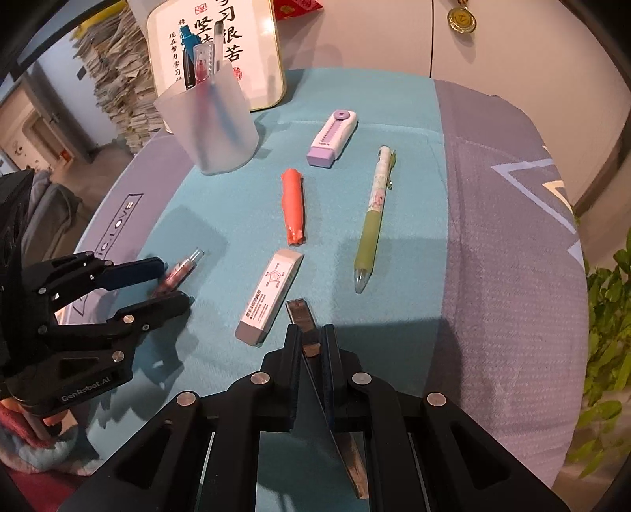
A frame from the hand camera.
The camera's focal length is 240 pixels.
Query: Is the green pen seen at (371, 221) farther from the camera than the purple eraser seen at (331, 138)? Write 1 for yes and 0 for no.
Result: 0
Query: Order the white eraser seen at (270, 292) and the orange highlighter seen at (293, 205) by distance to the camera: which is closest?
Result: The white eraser
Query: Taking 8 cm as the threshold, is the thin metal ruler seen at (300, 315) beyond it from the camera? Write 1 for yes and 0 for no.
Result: 1
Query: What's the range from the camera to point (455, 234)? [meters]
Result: 0.146 m
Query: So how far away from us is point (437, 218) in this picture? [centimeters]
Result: 15.4 cm
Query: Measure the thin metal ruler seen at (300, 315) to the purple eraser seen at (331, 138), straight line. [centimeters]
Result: 14.8 cm
